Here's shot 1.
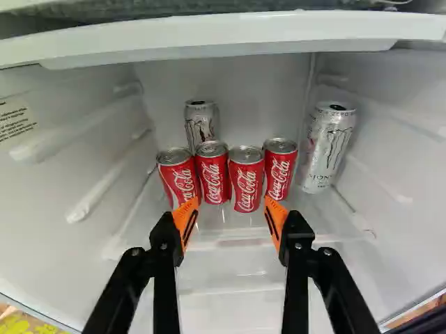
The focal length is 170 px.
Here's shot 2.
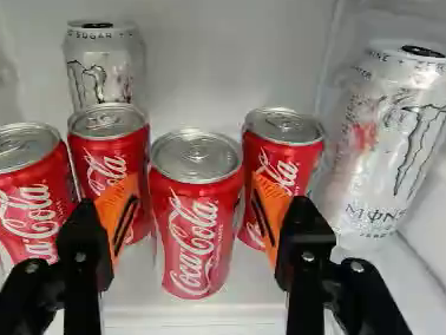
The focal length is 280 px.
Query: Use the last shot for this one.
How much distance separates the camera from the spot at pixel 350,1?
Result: 0.291 m
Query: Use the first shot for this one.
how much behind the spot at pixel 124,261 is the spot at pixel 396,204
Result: 0.094 m
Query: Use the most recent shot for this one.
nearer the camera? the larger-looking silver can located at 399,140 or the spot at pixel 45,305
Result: The spot at pixel 45,305
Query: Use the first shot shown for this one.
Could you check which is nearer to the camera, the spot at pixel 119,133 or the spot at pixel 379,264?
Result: The spot at pixel 379,264
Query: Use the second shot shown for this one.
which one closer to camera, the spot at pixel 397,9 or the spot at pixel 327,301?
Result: The spot at pixel 327,301
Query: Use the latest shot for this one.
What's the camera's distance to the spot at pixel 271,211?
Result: 0.154 m
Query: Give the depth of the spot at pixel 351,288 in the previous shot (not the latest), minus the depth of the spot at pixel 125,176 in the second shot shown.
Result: -0.078 m
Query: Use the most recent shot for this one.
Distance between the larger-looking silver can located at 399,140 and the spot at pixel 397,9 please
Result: 0.139 m
